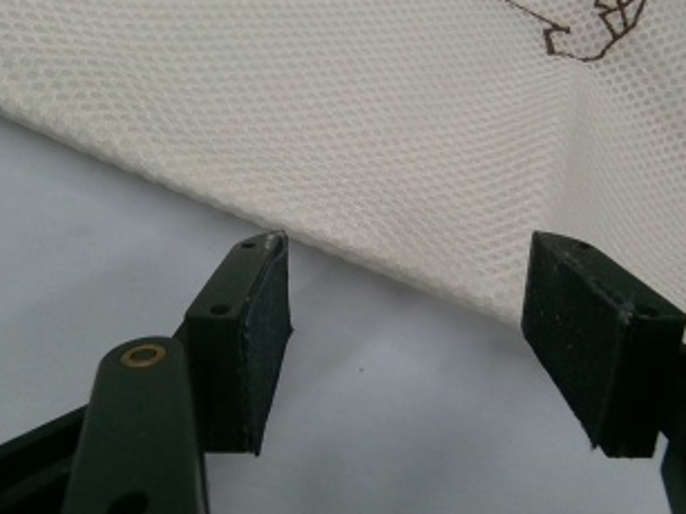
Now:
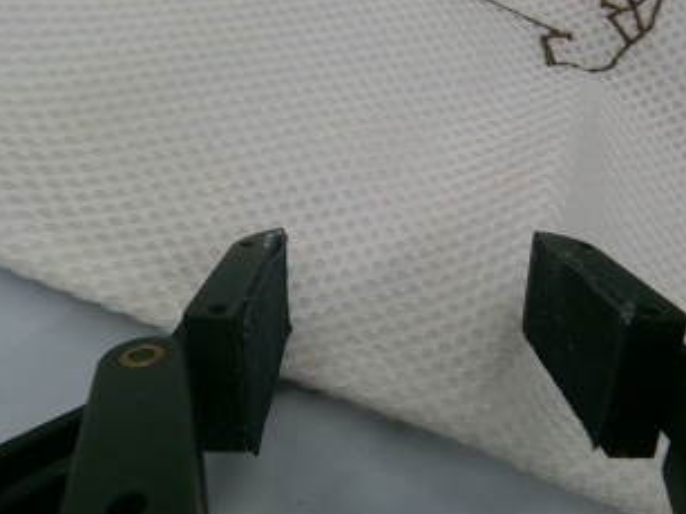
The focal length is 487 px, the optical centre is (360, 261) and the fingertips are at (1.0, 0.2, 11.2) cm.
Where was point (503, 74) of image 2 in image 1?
[510, 58]
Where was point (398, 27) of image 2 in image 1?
[411, 17]
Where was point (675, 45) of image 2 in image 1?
[653, 41]
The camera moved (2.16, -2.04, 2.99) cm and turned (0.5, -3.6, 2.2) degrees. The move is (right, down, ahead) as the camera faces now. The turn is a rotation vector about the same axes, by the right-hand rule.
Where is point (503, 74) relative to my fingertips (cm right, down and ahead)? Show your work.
Match in image 1: (510, 58)
Lens distortion: small
Corrected for the turn = (510, 58) rotated by (-0.5, 3.6, -2.2) degrees = (536, 52)
Shift in x = 536 - 503 = 33 px
Pixels from centre = 536 - 360 = 176 px
Depth = (focal length × move right - pixels from centre × move ahead) / shift = (487 × 2.16 - 176 × 2.99) / 33 = (1051.92 - 526.24) / 33 = 525.68 / 33 = 15.9 cm
Right of the camera = (x - centre x) × depth / focal length = (503 - 360) × 15.9 / 487 = 4.7 cm
Down from the camera = (y - centre y) × depth / focal length = (74 - 261) × 15.9 / 487 = -6.1 cm
Offset = (right, down, depth) - fingertips = (4.7, -6.1, 15.9) - (1.0, 0.2, 11.2) = (3.7, -6.3, 4.7) cm
Is that point where the fingertips would close? no
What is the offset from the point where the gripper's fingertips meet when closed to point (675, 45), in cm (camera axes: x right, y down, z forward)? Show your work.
Match in image 1: (653, 41)
Lens distortion: small, but the parallax is too slight for a reliable depth
Depth by eye ≈ 17.1 cm
Right of the camera ≈ 11.2 cm
Down from the camera ≈ -7.7 cm
Offset = (right, down, depth) - fingertips = (11.2, -7.7, 17.1) - (1.0, 0.2, 11.2) = (10.2, -7.9, 5.9) cm
Is that point where the fingertips would close? no
